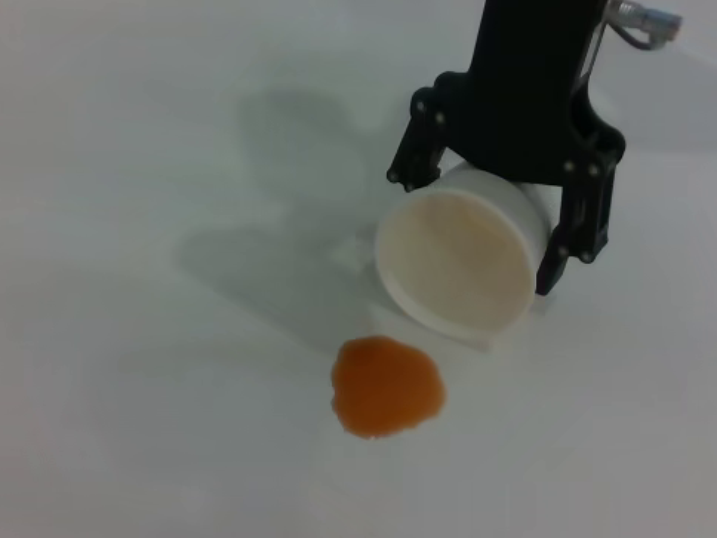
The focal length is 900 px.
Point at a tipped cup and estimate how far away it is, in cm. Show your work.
Position in the image: (457, 258)
Endpoints: (381, 222), (536, 278)
Apparent span = √((536 − 381)² + (278 − 222)²) = 165 px
Actual span ≈ 7.3 cm
Distance = focal length × actual span ÷ apparent span = 900 × 7.3 ÷ 165 = 39.8 cm
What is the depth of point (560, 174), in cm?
36.7
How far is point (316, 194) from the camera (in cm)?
47.1
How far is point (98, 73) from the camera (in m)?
0.53
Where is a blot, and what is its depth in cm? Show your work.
Position in the image: (385, 384)
Endpoints: (334, 389), (443, 382)
Apparent span = √((443 − 334)² + (389 − 382)²) = 109 px
Actual span ≈ 4.8 cm
Distance = focal length × actual span ÷ apparent span = 900 × 4.8 ÷ 109 = 39.6 cm
